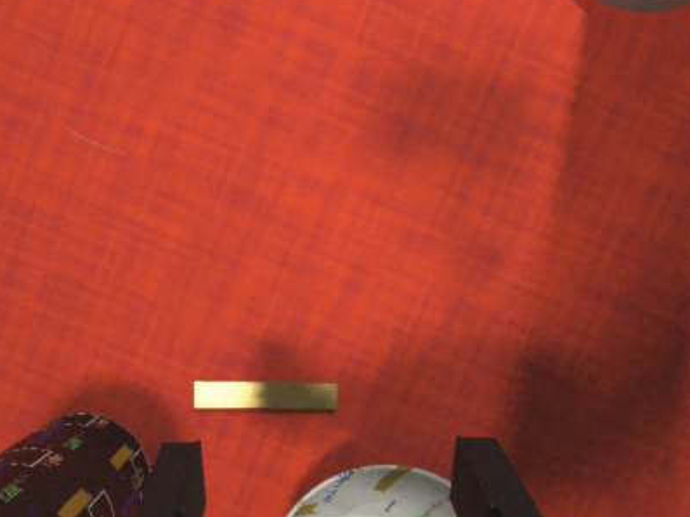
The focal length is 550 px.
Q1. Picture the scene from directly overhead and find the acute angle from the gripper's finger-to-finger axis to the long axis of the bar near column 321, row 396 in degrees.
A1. 1

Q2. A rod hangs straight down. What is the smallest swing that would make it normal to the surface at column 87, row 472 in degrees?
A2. 90

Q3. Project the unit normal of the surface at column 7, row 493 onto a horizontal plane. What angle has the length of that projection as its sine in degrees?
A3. 90

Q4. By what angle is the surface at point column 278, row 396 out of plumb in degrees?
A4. 90

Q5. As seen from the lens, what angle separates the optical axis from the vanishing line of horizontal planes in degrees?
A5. 86

